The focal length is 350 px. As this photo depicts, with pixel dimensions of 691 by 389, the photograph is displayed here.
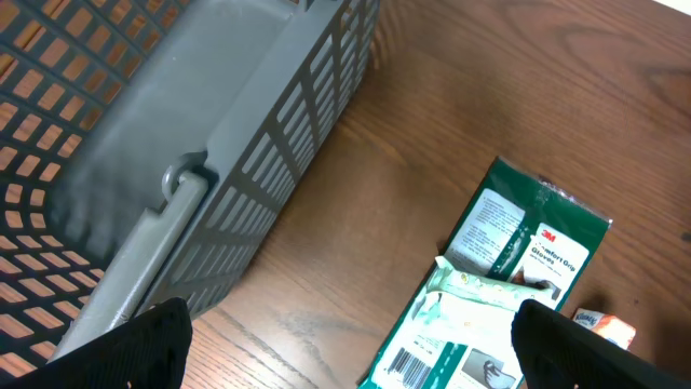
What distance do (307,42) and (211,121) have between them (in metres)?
0.297

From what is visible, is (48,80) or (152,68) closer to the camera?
(48,80)

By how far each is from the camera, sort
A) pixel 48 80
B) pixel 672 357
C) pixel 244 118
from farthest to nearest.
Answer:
1. pixel 672 357
2. pixel 48 80
3. pixel 244 118

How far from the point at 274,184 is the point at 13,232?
0.281 m

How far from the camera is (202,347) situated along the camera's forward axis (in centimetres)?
37.9

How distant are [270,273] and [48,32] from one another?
12.00 inches

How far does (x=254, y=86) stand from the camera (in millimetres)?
144

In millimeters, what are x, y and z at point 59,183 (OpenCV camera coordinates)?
(-329, -14, 395)

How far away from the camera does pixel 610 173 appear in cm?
40.4

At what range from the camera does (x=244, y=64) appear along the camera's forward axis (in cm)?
42.0

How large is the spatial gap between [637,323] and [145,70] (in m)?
0.623

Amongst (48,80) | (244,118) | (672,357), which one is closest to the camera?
(244,118)

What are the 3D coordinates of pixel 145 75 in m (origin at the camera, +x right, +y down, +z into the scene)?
(-0.243, -0.144, 0.416)

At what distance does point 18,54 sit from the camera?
0.973ft

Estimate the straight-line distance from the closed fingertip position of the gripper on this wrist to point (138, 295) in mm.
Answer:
86

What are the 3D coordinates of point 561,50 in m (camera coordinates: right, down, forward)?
(0.270, -0.183, 0.438)

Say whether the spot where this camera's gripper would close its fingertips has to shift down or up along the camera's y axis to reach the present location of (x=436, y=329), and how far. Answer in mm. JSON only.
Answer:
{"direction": "down", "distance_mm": 98}

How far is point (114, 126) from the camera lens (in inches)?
16.12

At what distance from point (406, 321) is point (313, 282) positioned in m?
0.108

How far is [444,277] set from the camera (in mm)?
351

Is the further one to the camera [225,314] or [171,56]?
[171,56]

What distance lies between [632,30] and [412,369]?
494 mm

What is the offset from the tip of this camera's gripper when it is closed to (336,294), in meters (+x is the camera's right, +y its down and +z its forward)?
(-0.012, 0.076, 0.291)

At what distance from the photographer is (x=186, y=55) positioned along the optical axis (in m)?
0.425

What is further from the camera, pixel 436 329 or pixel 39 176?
pixel 39 176

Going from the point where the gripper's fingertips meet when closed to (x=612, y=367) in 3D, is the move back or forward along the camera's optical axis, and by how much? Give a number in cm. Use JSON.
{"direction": "back", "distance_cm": 3.4}

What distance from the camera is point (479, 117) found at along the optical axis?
1.386 feet
